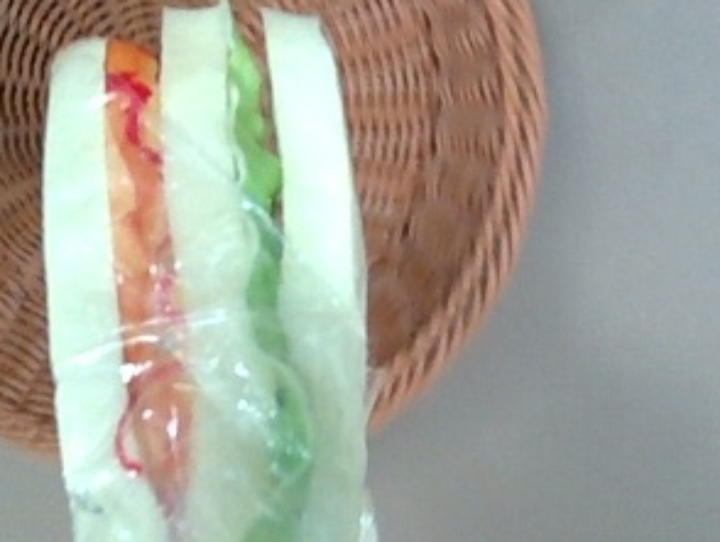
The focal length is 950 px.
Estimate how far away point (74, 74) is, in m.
0.15
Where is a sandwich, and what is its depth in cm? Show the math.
Position in the image: (204, 344)
Endpoints: (53, 392), (367, 375)
Span in pixels = √((367 − 53)² + (392 − 375)²) = 314 px
Actual span ≈ 4.4 cm
Depth = focal length × actual span ÷ span in pixels = 950 × 4.4 ÷ 314 = 13.3 cm
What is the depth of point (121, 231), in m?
0.14
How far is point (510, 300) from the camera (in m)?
0.41
